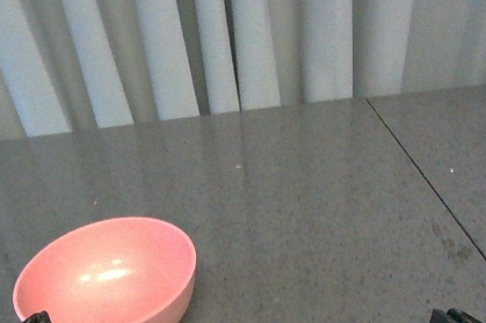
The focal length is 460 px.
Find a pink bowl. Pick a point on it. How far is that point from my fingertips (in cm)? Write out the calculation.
Where the fingertips would meet: pixel (224, 322), depth ≈ 10.0 cm
Pink bowl: pixel (111, 281), depth ≈ 39.8 cm
Forward = object depth - fingertip depth = 39.8 - 10.0 = 29.8 cm
Right of the fingertips ≈ -7.4 cm
Down from the fingertips ≈ 3.2 cm
Straight-line distance = √(forward² + right² + down²) = √(29.8² + (-7.4)² + 3.2²) = 30.9 cm
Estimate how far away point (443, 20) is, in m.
0.649
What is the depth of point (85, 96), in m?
0.740
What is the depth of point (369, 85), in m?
0.696
